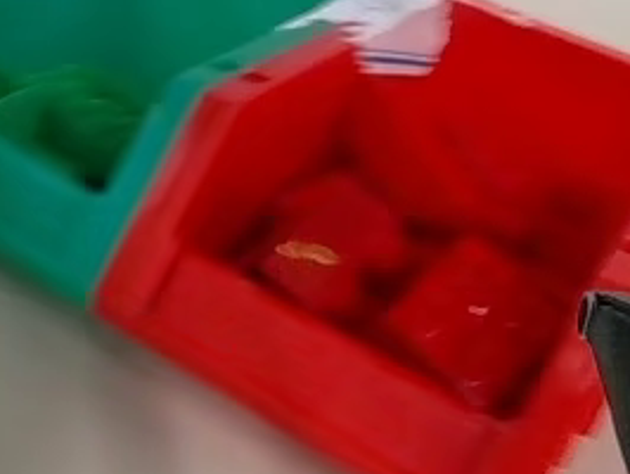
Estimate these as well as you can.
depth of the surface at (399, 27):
31 cm.
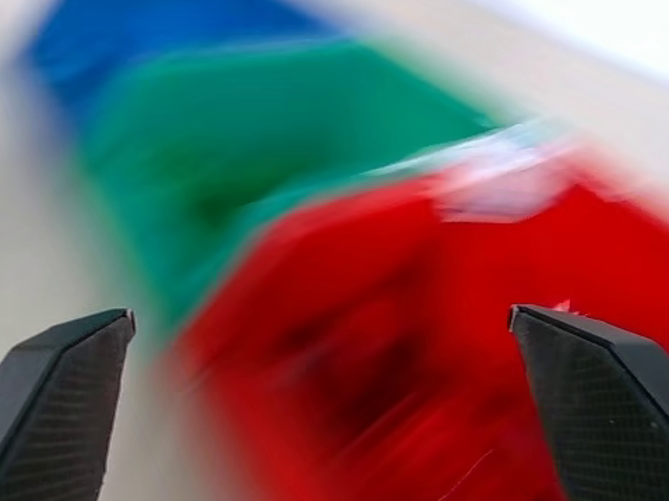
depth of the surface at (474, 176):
21 cm.
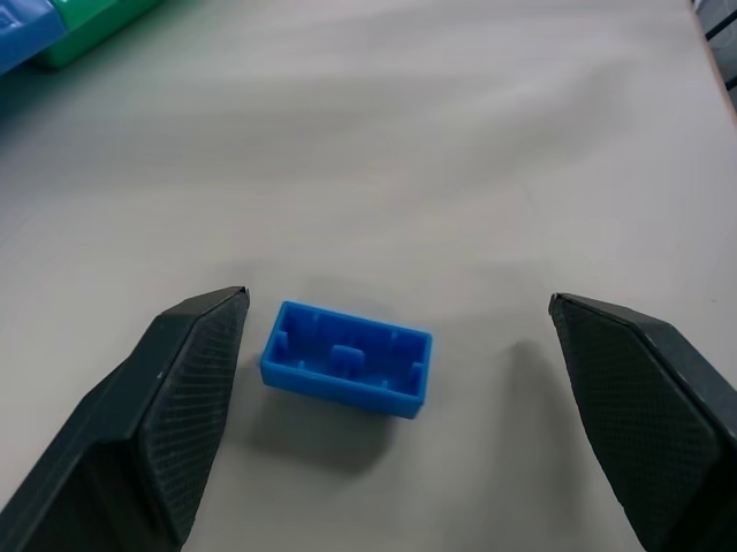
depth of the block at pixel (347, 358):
8 cm.
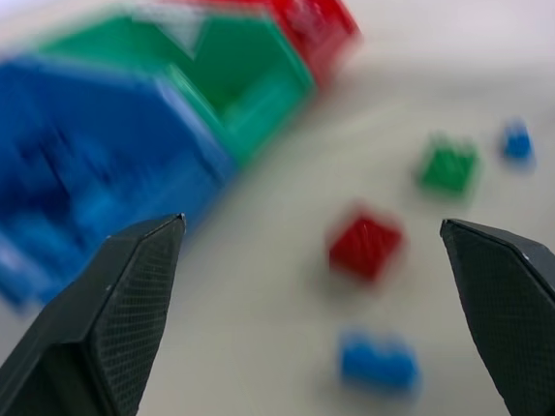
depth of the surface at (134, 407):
7 cm.
